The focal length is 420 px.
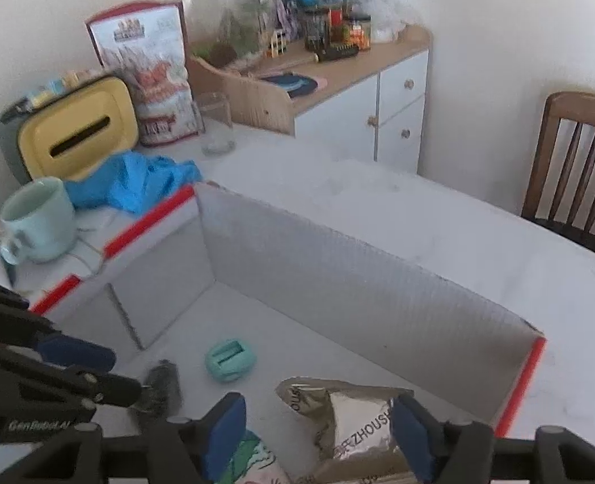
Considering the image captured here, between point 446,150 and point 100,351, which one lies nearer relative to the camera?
point 100,351

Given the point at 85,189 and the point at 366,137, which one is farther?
the point at 366,137

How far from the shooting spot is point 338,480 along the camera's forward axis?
21.9 centimetres

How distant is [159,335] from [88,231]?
21.8 cm

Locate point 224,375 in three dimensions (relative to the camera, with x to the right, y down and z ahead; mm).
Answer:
(-55, 98, 302)

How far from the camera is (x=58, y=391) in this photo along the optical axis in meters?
0.149

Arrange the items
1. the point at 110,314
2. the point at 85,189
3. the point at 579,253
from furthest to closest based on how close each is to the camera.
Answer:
the point at 85,189 → the point at 579,253 → the point at 110,314

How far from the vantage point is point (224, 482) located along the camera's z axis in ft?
0.693

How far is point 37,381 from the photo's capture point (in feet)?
0.491

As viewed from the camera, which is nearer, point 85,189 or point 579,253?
point 579,253

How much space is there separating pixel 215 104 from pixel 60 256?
280mm

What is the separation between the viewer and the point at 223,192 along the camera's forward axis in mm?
319

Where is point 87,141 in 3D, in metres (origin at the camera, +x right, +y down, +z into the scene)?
(-0.295, -0.149, 0.533)

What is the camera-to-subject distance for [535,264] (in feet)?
1.267

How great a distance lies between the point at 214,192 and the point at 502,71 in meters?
0.916

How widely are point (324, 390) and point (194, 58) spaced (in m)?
0.632

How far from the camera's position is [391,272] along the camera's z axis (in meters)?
0.254

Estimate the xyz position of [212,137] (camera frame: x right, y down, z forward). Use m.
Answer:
(-0.120, -0.149, 0.577)

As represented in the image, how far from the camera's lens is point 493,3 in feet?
2.710

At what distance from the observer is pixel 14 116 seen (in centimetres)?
47.9

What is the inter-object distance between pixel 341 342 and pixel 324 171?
27.0 cm

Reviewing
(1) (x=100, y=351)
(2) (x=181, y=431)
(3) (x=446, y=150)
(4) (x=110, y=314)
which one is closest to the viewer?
(2) (x=181, y=431)

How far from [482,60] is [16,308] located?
42.70 inches
